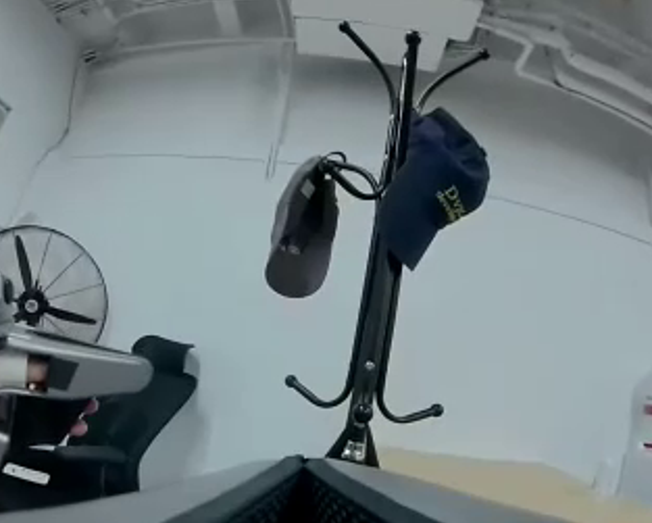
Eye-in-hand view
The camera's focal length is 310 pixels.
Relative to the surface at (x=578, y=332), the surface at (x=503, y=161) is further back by 31 cm.
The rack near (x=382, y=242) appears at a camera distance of 47 cm.
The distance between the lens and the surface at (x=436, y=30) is 146 cm.
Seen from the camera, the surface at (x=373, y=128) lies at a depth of 178 cm.
